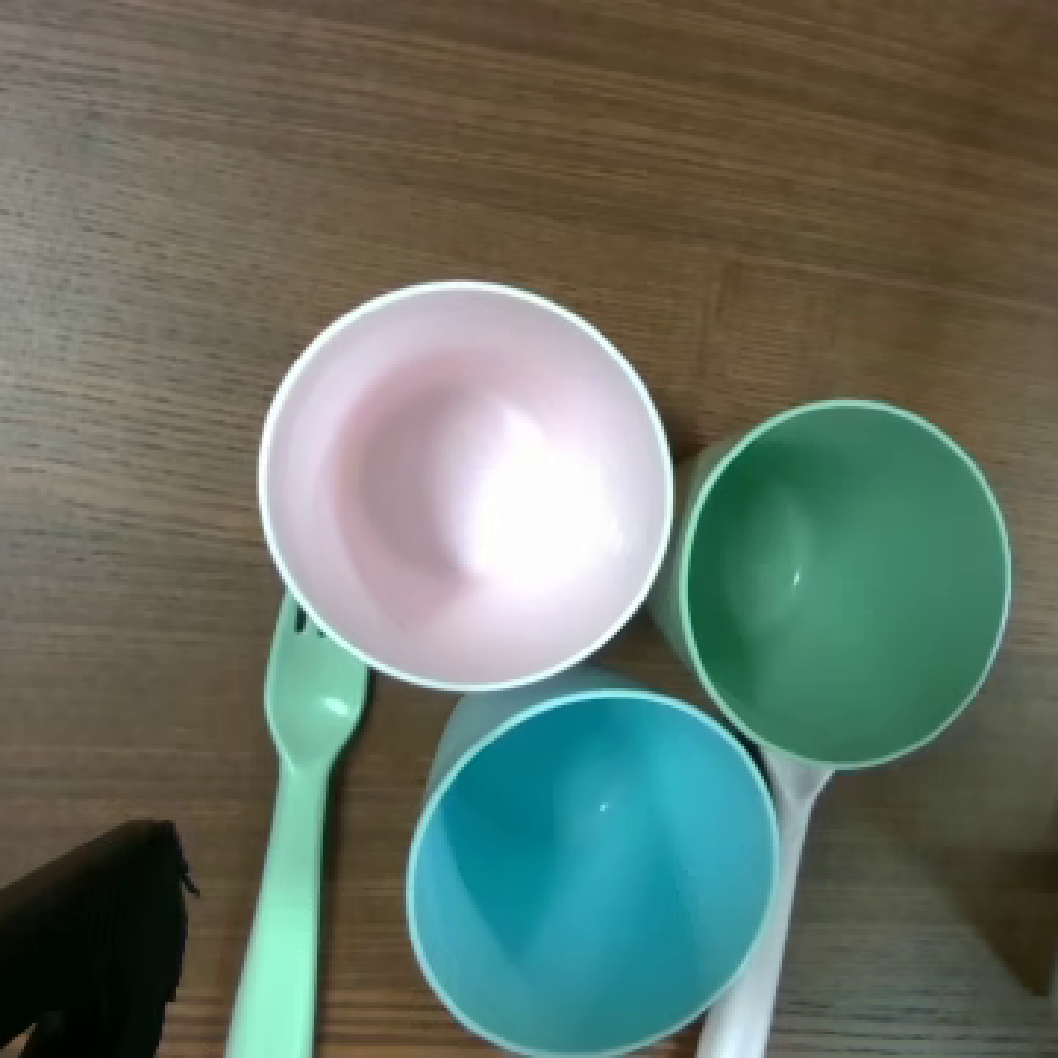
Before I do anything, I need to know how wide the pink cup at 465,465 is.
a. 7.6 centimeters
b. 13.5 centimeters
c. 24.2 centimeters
a. 7.6 centimeters
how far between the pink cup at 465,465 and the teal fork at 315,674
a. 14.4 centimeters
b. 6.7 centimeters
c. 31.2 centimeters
b. 6.7 centimeters
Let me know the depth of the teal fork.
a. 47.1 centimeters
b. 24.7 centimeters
b. 24.7 centimeters
